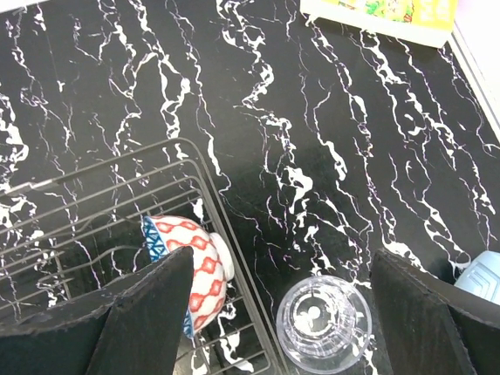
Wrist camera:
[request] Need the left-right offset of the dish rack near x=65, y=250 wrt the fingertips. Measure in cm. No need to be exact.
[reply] left by 25cm
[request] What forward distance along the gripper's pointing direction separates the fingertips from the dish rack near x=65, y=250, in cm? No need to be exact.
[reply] roughly 14cm
